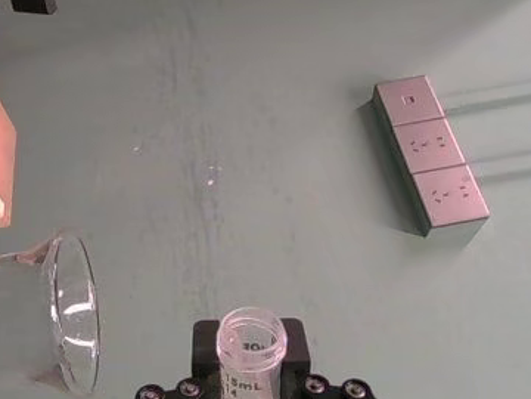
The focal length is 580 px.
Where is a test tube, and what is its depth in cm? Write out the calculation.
Pixel: (251, 333)
Edge pixels: (221, 382), (279, 382)
Span in pixels = 279 - 221 = 58 px
Real span: about 1.4 cm
Depth = focal length * real span / span in pixels = 580 * 1.4 / 58 = 14.0 cm
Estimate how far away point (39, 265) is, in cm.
14.1
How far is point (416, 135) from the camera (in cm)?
87.0
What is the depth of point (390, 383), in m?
0.711
